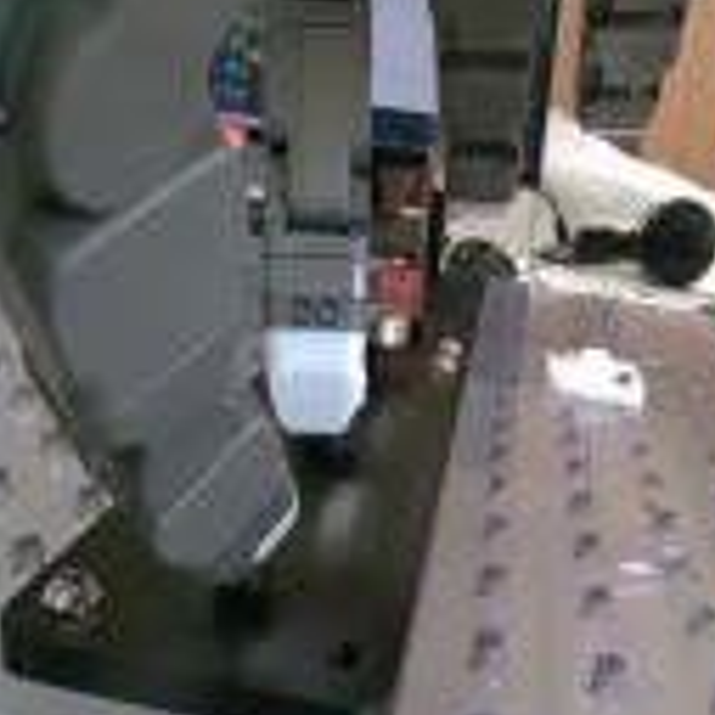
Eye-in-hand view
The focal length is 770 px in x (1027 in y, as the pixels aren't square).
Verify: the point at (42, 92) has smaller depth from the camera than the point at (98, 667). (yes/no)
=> yes
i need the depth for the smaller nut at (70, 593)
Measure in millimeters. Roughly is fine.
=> approximately 143 millimeters
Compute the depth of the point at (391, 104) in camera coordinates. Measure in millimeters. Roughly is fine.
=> approximately 1202 millimeters
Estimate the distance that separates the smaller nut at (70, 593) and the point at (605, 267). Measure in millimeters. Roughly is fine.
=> approximately 1096 millimeters
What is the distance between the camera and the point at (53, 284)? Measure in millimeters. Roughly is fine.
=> approximately 70 millimeters
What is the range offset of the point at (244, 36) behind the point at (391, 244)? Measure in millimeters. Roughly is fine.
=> approximately 254 millimeters
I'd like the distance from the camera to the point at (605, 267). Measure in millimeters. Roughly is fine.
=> approximately 1143 millimeters
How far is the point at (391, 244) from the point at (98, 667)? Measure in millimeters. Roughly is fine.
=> approximately 903 millimeters
